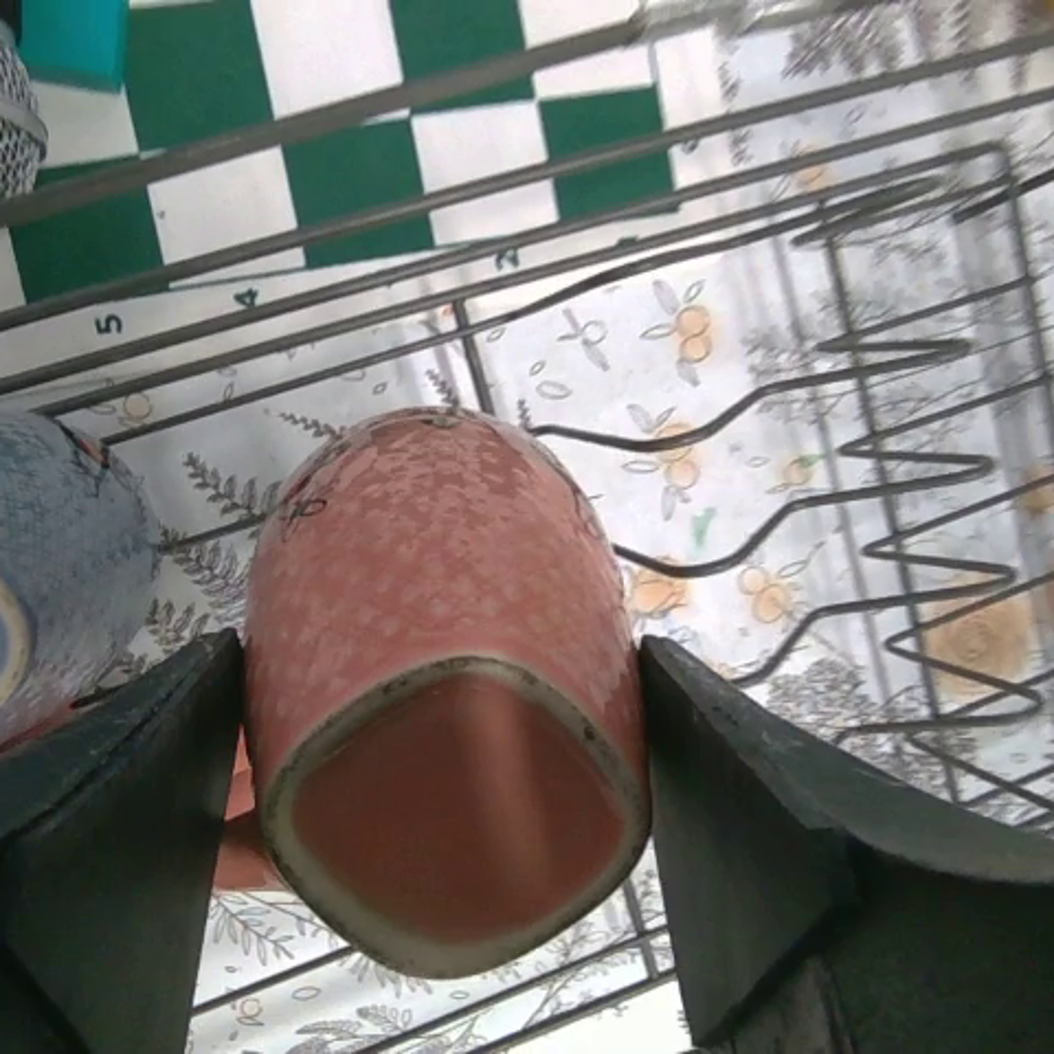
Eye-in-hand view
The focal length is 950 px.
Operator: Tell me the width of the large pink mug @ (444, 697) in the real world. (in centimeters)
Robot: 5.2cm
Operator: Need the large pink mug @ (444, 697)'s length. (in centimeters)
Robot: 8.7cm
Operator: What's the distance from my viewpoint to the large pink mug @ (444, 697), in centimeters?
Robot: 11.0cm
